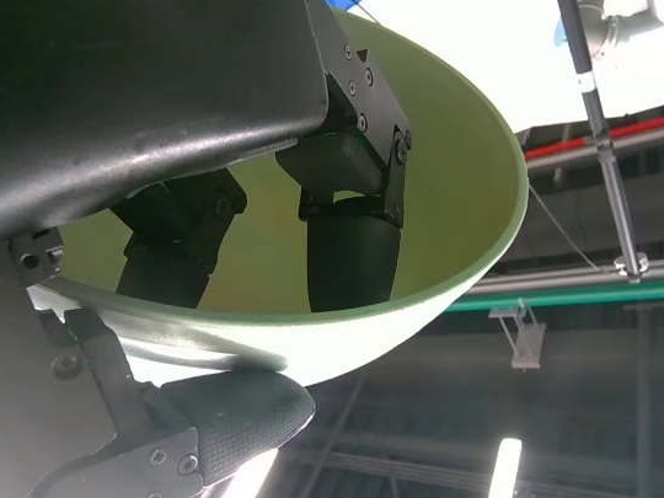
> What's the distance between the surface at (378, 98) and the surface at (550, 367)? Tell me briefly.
roughly 3.79 meters
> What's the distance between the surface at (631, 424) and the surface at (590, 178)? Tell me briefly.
roughly 2.12 meters
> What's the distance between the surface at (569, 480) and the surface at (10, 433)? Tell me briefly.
roughly 3.57 meters
